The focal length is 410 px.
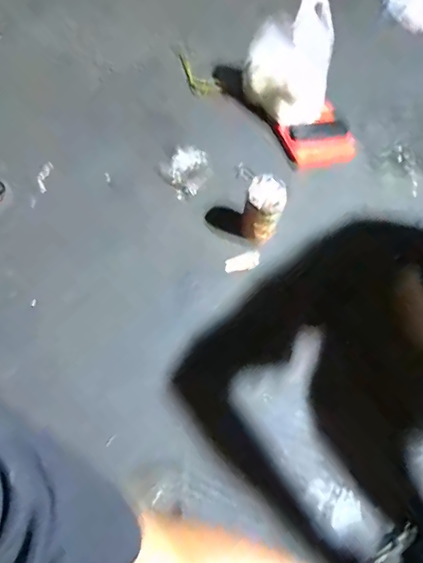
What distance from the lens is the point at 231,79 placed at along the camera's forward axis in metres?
1.155

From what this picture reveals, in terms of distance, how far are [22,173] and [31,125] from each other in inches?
28.51

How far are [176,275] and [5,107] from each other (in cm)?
106.0

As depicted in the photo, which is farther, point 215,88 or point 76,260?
point 215,88

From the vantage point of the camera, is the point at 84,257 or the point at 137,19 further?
the point at 137,19

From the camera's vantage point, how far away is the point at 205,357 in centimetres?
87.4

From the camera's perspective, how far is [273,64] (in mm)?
1021

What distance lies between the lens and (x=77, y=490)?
670 mm

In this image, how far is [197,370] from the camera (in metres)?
0.867

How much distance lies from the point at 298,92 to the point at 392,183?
1.119 ft

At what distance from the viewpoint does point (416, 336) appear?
86.5cm

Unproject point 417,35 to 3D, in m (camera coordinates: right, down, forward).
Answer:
(0.685, -0.821, 1.355)

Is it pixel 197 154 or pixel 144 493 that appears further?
pixel 197 154

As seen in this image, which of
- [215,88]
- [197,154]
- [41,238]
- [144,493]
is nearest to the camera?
[144,493]

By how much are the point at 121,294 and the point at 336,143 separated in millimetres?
692

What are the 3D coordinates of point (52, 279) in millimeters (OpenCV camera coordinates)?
(-354, -6, 909)

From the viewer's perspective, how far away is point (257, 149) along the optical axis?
107.4 cm

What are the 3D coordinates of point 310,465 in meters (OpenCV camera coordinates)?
(0.180, 0.335, 0.751)

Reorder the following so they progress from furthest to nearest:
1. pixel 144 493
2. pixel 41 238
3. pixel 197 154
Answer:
pixel 197 154
pixel 41 238
pixel 144 493

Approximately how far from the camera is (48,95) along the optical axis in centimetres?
152.8

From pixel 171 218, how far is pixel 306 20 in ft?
1.802

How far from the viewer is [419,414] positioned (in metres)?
0.820

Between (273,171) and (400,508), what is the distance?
2.573 ft
